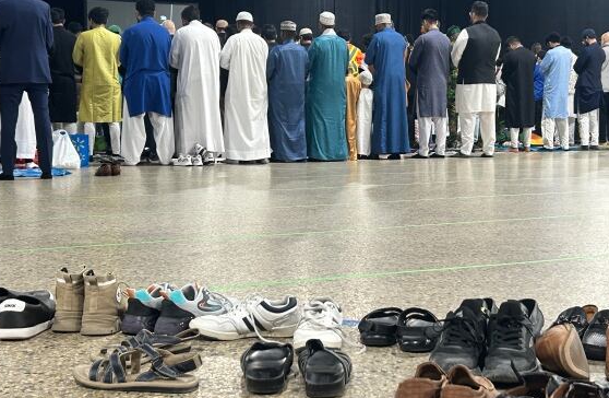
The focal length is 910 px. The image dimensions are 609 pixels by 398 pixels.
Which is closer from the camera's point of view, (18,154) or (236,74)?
(18,154)

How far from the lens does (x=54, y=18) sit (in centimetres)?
1006

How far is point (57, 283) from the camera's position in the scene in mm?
2520

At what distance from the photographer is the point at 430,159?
10.8 metres

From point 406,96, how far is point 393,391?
31.4ft

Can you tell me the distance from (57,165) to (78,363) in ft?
21.5

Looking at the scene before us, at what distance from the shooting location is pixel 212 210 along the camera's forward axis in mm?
5286

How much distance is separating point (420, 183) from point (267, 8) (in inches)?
608

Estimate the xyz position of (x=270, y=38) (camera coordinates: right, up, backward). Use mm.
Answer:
(-424, 1980, -11329)

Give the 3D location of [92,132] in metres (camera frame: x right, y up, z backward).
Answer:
(-2.51, 0.78, -10.89)

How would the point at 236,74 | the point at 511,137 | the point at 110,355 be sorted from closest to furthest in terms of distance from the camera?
1. the point at 110,355
2. the point at 236,74
3. the point at 511,137

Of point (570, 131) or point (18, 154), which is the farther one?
point (570, 131)

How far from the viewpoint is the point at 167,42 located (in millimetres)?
9803

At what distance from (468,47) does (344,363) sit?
9.12 m

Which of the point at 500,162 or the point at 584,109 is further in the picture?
the point at 584,109

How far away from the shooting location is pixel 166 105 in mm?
9916

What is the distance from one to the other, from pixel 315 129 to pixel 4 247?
7024 millimetres

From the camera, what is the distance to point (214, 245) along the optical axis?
390cm

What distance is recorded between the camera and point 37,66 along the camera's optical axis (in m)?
7.54

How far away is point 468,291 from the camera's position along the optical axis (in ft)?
9.42

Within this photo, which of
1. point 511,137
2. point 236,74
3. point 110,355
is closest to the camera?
point 110,355

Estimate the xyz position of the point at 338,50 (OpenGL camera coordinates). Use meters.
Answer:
(0.40, 1.70, -10.51)

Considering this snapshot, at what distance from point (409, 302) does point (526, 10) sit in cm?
1853
